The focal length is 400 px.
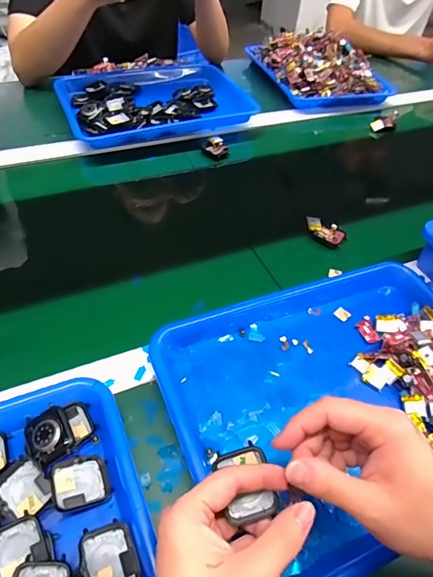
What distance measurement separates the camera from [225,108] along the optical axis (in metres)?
0.737

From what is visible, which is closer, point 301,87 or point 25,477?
point 25,477

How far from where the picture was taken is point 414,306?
463 millimetres

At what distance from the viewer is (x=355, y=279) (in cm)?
48.8

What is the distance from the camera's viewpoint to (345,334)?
445mm

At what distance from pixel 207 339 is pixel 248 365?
50mm

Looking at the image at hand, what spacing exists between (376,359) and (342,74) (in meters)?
0.659

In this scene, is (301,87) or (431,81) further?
(431,81)

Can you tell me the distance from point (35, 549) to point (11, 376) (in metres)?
0.720

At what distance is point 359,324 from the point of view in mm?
453

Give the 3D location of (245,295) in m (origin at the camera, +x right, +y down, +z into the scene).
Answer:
(0.077, 0.019, 1.084)

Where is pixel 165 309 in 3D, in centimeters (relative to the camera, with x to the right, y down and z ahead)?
(-13.9, 5.8, 109.5)

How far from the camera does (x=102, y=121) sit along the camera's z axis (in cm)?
65.4

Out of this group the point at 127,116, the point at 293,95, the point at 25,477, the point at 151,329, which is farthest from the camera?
the point at 151,329

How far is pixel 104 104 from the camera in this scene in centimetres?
68.5

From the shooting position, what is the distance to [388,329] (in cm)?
43.1

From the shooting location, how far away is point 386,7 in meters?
1.119

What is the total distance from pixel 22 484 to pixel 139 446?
0.095 meters

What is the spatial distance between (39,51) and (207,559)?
33.71 inches

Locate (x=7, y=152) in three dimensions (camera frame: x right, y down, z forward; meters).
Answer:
(-0.333, -0.216, 0.635)

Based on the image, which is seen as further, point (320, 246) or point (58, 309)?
point (58, 309)

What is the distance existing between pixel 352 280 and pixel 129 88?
1.811ft

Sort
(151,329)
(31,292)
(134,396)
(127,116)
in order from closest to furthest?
(134,396)
(127,116)
(31,292)
(151,329)
